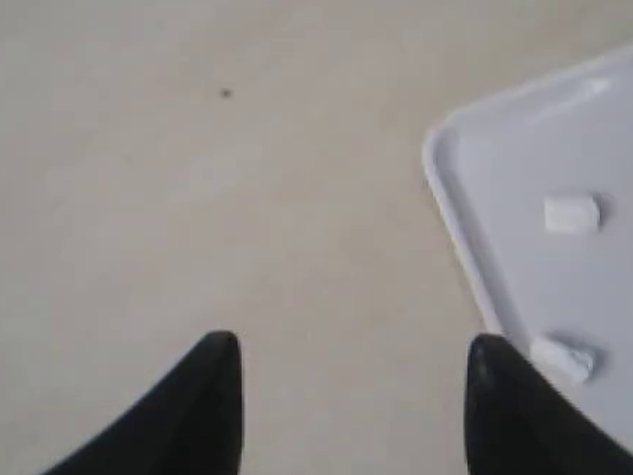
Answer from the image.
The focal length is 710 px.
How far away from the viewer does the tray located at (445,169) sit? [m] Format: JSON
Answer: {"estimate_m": 0.409}
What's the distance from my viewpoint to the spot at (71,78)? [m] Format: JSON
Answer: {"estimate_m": 0.493}
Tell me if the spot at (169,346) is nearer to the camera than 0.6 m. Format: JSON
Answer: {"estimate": true}
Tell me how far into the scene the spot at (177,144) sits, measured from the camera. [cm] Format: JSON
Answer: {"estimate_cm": 45.6}
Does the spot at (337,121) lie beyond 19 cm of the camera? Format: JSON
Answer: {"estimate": true}
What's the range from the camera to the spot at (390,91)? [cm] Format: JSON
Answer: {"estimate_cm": 43.8}
